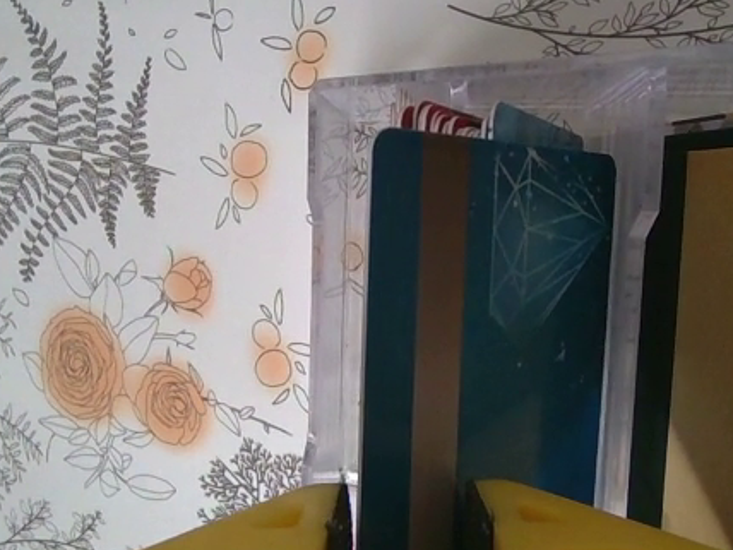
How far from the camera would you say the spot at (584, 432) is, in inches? It's 4.9 inches away.
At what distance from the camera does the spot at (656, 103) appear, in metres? The depth is 0.141 metres.
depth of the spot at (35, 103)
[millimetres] 235 millimetres, roughly.
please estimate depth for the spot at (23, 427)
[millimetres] The camera is 252 millimetres from the spot at (23, 427).
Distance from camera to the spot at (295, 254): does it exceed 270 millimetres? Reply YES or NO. NO
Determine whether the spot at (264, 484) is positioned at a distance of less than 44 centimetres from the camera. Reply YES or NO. YES
